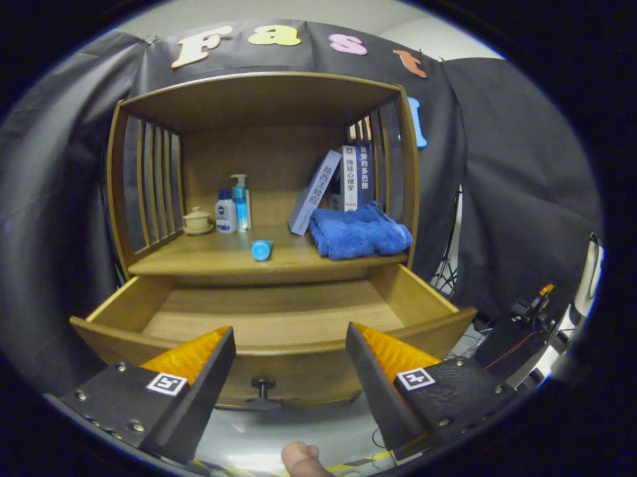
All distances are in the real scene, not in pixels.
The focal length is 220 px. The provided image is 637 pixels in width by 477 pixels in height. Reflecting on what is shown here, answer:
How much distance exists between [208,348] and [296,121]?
665 mm

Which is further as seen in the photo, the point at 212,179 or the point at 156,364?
the point at 212,179

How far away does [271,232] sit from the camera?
56.5 cm

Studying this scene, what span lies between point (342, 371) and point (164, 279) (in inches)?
16.90

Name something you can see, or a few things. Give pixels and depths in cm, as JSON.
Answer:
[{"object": "folded blue towel", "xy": [357, 232], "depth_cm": 35.6}, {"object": "dark knob", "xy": [263, 385], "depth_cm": 17.7}, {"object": "small lidded cup", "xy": [197, 220], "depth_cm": 51.9}, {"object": "countertop", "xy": [206, 255], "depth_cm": 37.6}]

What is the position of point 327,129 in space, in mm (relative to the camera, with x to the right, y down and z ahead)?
(40, -409, 630)

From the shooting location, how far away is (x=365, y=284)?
1.680 feet

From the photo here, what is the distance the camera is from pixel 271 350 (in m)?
0.167

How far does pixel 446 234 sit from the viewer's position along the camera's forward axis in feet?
3.259

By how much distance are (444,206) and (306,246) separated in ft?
2.677

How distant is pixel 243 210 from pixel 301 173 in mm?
225

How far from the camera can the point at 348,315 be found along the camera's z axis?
1.275 ft

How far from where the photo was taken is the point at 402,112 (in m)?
0.332

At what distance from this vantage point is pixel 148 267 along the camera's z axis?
0.297 metres

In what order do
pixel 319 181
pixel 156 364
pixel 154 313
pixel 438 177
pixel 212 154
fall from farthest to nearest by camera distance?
1. pixel 438 177
2. pixel 212 154
3. pixel 319 181
4. pixel 154 313
5. pixel 156 364

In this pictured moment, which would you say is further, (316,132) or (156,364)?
(316,132)

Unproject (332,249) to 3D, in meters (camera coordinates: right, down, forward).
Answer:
(0.022, 0.020, 0.352)

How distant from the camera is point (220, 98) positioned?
331mm
